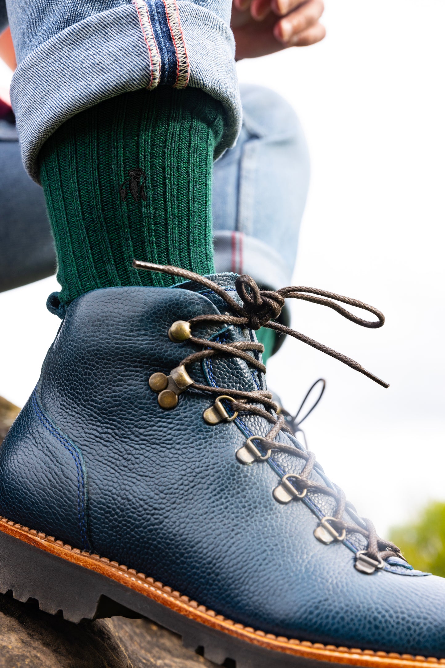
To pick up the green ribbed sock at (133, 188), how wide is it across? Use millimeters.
99

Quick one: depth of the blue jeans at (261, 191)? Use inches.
25.4

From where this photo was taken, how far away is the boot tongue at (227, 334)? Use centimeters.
38.9

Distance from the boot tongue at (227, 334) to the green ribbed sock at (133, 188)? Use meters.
0.091

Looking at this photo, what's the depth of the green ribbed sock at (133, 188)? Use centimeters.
39.0

